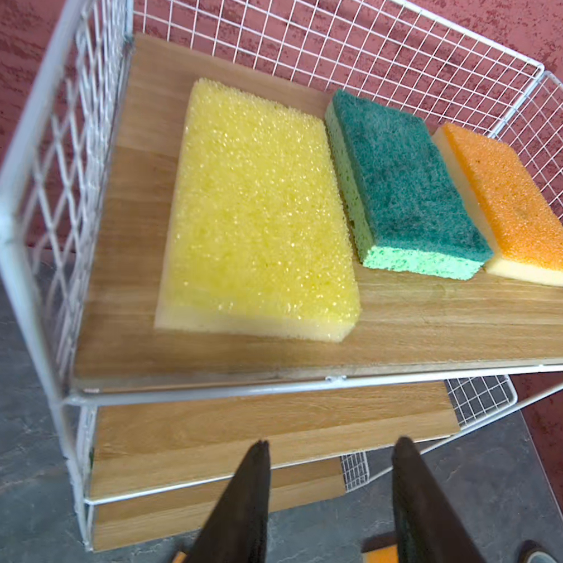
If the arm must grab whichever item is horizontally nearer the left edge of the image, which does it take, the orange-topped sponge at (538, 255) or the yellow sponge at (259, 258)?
The yellow sponge
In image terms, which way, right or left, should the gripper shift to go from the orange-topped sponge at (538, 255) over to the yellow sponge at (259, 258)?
Left
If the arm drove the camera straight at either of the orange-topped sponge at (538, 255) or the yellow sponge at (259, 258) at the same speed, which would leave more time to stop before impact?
The orange-topped sponge
